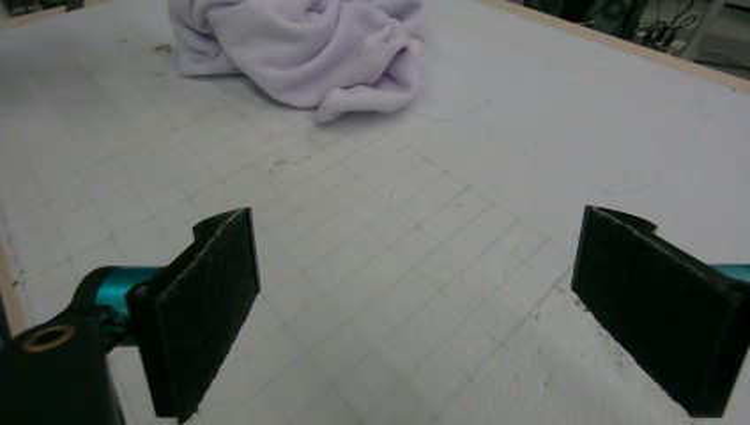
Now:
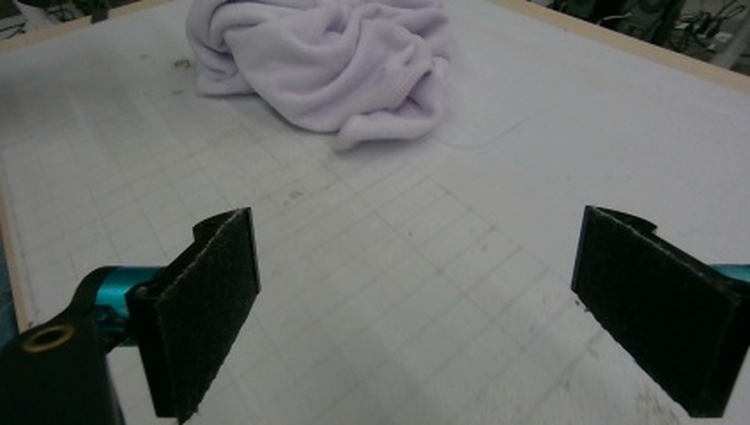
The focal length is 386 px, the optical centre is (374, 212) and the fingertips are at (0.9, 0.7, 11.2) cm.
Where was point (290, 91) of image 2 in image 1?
[274, 67]
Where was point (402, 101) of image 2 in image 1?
[380, 76]
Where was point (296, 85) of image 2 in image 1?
[279, 62]
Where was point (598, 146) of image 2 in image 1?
[563, 119]
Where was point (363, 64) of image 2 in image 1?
[343, 42]
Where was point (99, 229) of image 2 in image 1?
[83, 197]
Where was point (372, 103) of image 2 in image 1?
[352, 77]
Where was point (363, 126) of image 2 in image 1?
[344, 98]
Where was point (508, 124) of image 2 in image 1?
[480, 100]
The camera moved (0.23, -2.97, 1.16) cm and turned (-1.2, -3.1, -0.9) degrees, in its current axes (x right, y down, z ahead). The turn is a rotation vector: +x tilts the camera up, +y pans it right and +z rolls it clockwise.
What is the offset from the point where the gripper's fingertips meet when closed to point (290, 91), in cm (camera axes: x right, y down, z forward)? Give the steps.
Same point in image 1: (274, 67)
Lens distortion: small
Without the rotation = (274, 67) rotated by (1.2, 3.1, 0.9) degrees = (298, 58)
Parallax in y = 58 - 91 = -33 px
Pixels from centre = 58 - 212 = -154 px
Depth = (focal length · move down - pixels from centre · move ahead) / parallax = (386 · (-2.97) - (-154) · 1.16) / (-33) = (-1146.42 - (-178.64)) / (-33) = -967.78 / (-33) = 29.3 cm
Right of the camera = (x - centre x) · depth / focal length = (290 - 374) · 29.3 / 386 = -6.4 cm
Down from the camera = (y - centre y) · depth / focal length = (91 - 212) · 29.3 / 386 = -9.2 cm
From the fingertips = (right, down, depth) - fingertips = (-6.4, -9.2, 29.3) - (0.9, 0.7, 11.2) = (-7.3, -9.9, 18.1) cm
Between the fingers? no
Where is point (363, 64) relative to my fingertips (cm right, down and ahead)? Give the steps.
Same point in image 1: (343, 42)
Lens distortion: small
Without the rotation = (343, 42) rotated by (1.2, 3.1, 0.9) degrees = (367, 32)
Parallax in y = 32 - 64 = -32 px
Pixels from centre = 32 - 212 = -180 px
Depth = (focal length · move down - pixels from centre · move ahead) / parallax = (386 · (-2.97) - (-180) · 1.16) / (-32) = (-1146.42 - (-208.8)) / (-32) = -937.62 / (-32) = 29.3 cm
Right of the camera = (x - centre x) · depth / focal length = (363 - 374) · 29.3 / 386 = -0.8 cm
Down from the camera = (y - centre y) · depth / focal length = (64 - 212) · 29.3 / 386 = -11.2 cm
From the fingertips = (right, down, depth) - fingertips = (-0.8, -11.2, 29.3) - (0.9, 0.7, 11.2) = (-1.7, -11.9, 18.1) cm
Between the fingers? no
